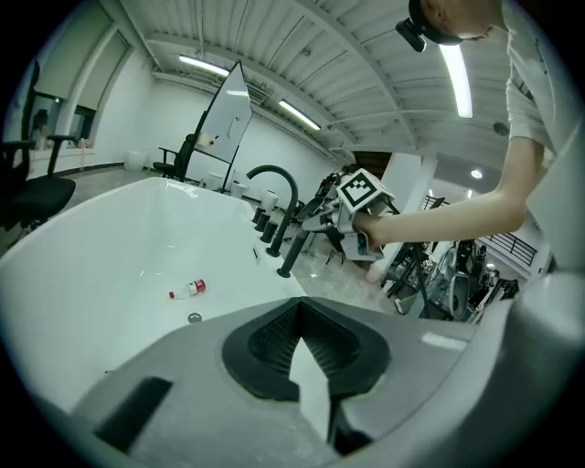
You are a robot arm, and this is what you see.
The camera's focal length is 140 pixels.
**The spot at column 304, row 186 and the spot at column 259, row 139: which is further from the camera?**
The spot at column 304, row 186.

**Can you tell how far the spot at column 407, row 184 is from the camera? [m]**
Approx. 2.49 m.

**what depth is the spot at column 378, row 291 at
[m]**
Approx. 1.94 m.

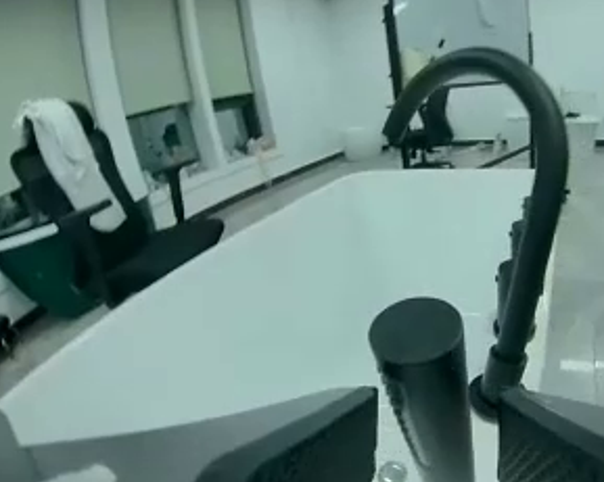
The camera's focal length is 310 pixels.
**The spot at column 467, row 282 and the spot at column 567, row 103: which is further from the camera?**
The spot at column 567, row 103.

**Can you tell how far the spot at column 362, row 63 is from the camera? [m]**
Approx. 4.17 m.

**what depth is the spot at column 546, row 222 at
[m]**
Approx. 0.17 m.

